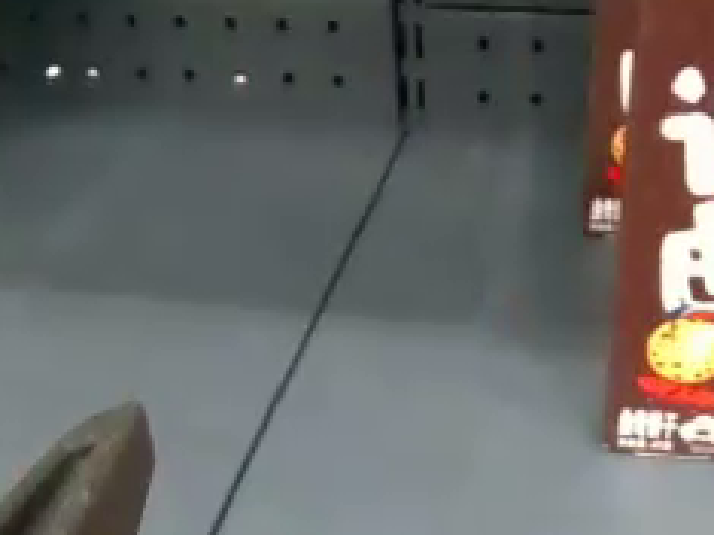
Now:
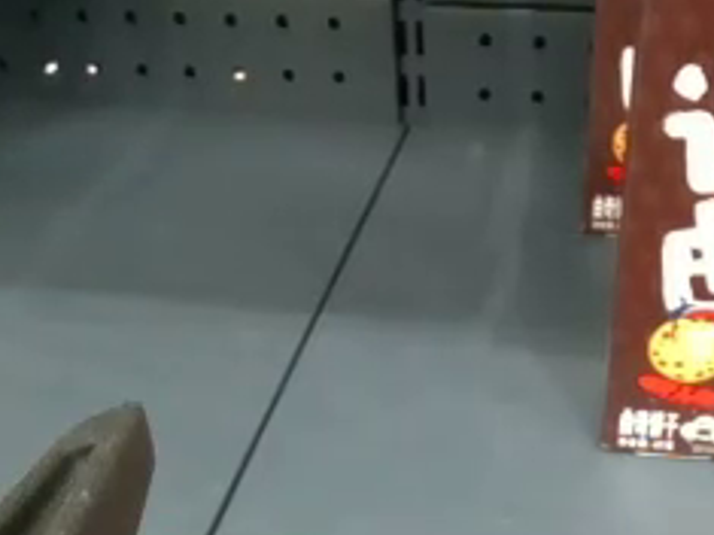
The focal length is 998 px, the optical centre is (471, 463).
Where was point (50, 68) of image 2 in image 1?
[51, 71]
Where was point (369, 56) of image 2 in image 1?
[368, 59]
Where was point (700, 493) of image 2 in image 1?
[699, 493]
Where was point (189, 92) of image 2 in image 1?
[189, 96]
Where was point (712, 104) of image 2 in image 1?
[710, 107]
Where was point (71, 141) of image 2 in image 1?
[72, 143]
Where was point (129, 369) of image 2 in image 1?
[130, 370]
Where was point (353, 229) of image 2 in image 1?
[354, 231]
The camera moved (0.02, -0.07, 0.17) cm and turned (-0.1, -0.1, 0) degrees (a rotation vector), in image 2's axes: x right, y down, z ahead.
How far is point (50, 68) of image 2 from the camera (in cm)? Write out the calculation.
In image 1: (51, 71)
Lens distortion: small
Corrected for the turn = (51, 71) rotated by (0.1, 0.1, 0) degrees = (53, 69)
Disparity in x = 53 − 50 = 3 px, too small to triangulate
Depth by eye ≈ 48.2 cm
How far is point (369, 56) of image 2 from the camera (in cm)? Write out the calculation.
In image 1: (368, 59)
Lens distortion: small
Corrected for the turn = (368, 59) rotated by (0.1, 0.1, 0) degrees = (370, 57)
Disparity in x = 370 − 369 = 1 px, too small to triangulate
Depth by eye ≈ 45.4 cm
